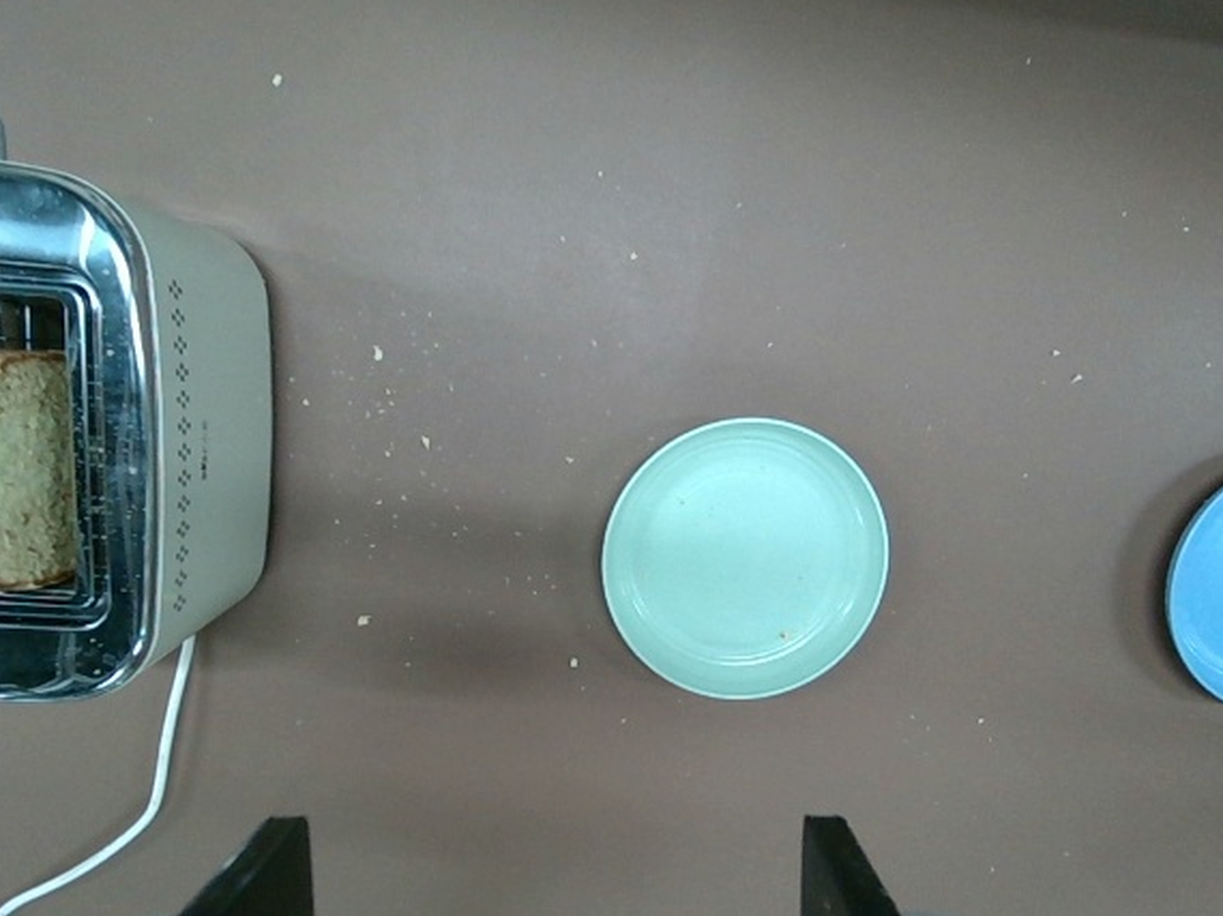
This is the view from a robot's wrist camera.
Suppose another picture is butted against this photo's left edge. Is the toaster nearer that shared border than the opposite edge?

yes

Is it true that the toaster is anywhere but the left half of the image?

no

